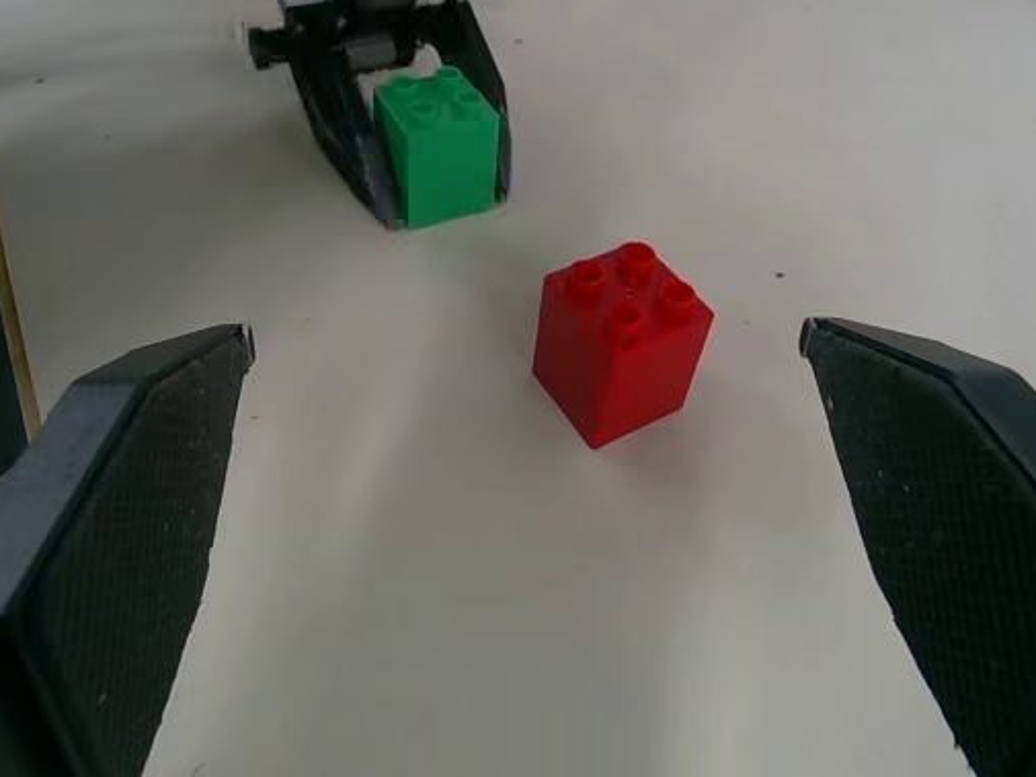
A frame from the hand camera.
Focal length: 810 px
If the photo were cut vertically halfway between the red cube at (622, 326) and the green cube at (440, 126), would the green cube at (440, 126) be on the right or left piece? left
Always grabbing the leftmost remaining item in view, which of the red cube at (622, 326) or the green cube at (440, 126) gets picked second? the red cube
